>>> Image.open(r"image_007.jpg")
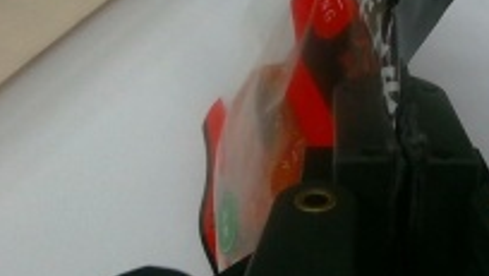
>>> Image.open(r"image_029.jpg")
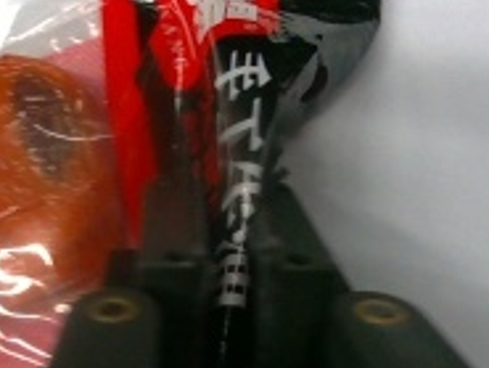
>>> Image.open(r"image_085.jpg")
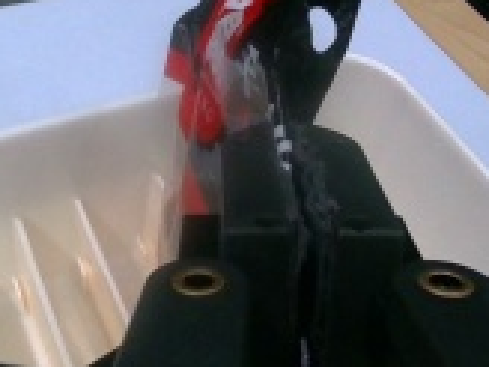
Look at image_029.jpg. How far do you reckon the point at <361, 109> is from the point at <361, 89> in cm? 0.4 centimeters
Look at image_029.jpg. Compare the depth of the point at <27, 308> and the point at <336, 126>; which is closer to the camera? The point at <27, 308>
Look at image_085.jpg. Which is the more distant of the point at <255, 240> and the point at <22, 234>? The point at <22, 234>
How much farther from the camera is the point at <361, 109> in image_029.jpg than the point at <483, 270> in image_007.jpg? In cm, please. 6.2 centimeters
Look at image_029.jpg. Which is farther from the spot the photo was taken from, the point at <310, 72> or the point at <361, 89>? The point at <361, 89>
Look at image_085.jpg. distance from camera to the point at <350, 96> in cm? 24.8 centimeters
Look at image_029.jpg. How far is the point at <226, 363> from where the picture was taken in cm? 8.4 centimeters
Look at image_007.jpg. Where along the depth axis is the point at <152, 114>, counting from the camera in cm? 23.4 centimeters
